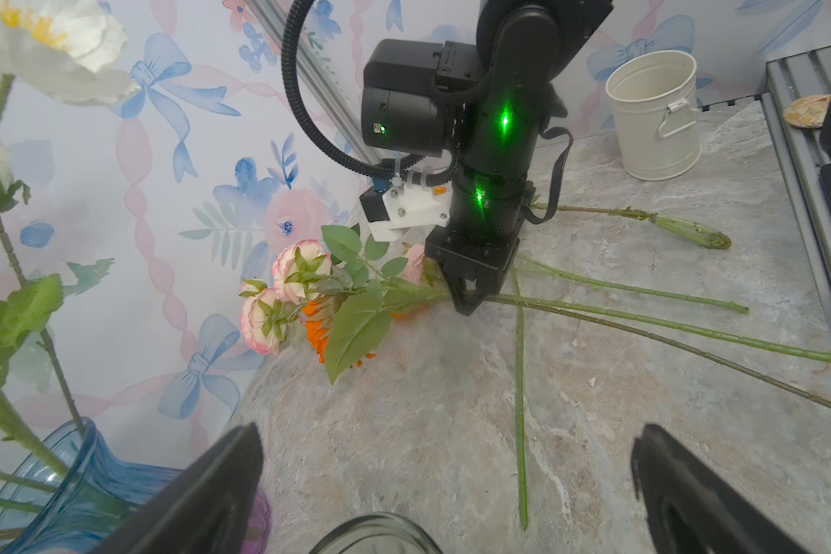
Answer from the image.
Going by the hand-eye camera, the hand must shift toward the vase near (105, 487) down.
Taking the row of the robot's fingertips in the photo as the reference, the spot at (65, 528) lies below it.
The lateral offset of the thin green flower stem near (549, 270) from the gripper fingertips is 0.13 m right.
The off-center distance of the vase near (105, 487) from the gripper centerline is 0.29 m left.
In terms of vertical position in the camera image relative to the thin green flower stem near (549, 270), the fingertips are further down.
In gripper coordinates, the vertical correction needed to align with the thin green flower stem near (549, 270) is 0.18 m down.
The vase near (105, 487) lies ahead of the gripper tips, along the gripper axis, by 0.15 m.
